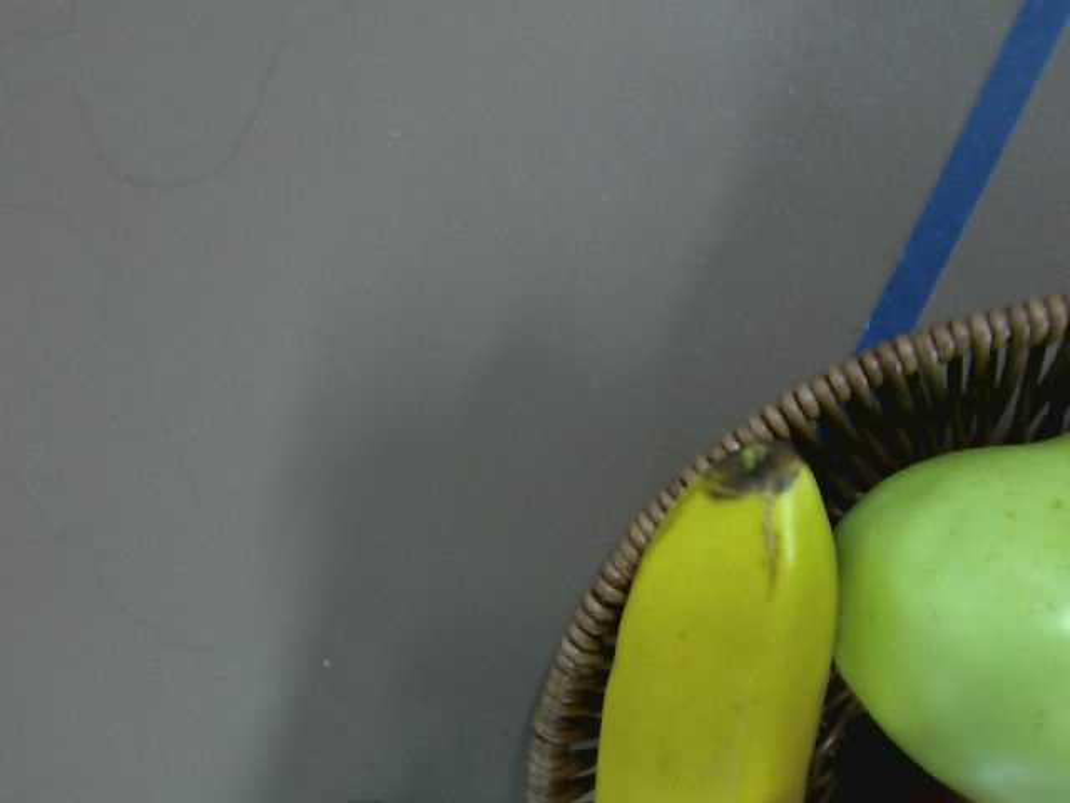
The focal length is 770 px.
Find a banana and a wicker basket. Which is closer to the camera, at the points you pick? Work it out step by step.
Banana: at (719, 676), depth ≈ 12.8 cm
Wicker basket: at (975, 380), depth ≈ 14.9 cm
Compare the depths: 12.8 < 14.9
Closer to the camera: banana
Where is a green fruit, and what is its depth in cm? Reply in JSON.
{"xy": [953, 651], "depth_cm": 12.2}
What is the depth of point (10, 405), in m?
0.234
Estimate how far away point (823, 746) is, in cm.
18.8
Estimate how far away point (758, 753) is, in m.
0.129
